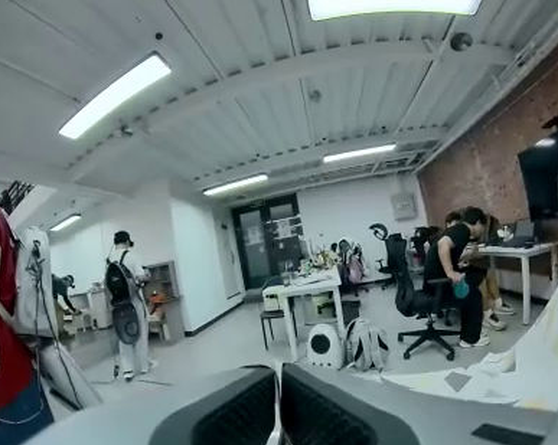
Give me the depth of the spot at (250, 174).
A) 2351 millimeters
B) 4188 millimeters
B
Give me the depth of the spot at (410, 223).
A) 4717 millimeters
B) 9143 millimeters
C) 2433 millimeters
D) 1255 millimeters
A
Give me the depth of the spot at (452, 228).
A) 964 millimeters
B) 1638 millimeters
B
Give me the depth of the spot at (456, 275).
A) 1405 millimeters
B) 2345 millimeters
A
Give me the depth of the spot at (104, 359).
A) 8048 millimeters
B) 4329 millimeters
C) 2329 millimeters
C
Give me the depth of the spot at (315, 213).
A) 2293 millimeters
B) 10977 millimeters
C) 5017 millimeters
C
